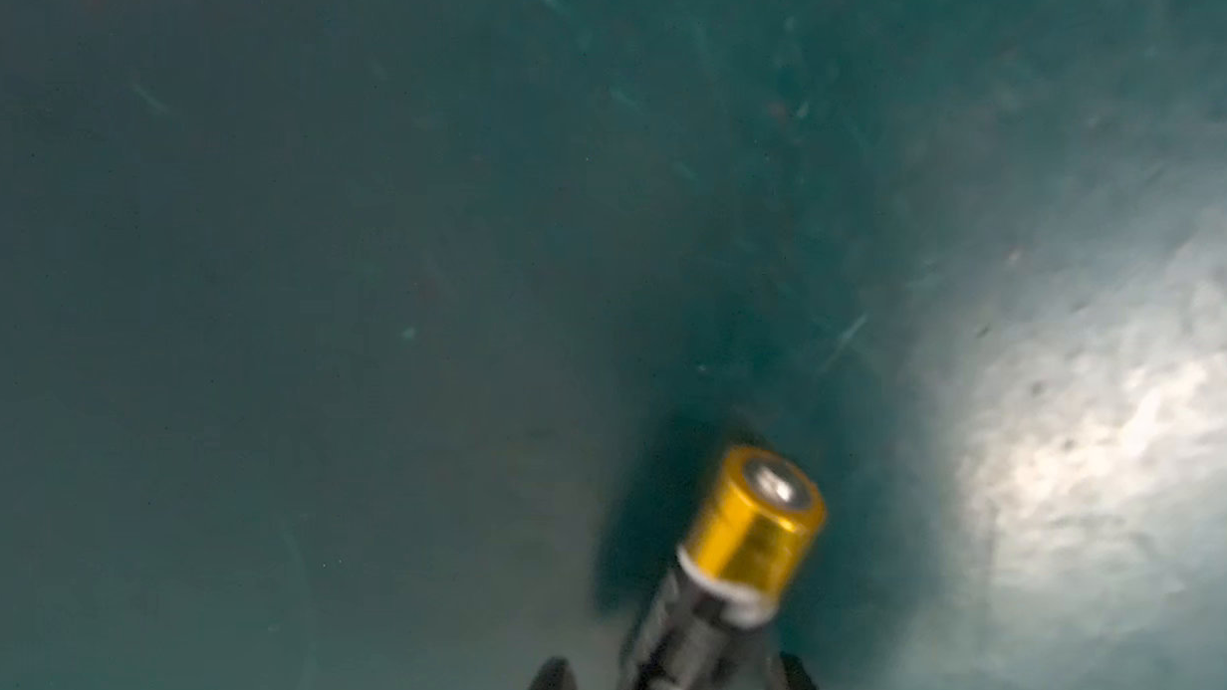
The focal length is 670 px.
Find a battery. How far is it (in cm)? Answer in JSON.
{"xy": [758, 518], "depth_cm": 7.8}
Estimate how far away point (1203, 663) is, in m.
0.087
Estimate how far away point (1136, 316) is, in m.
0.075
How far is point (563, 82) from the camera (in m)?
0.079
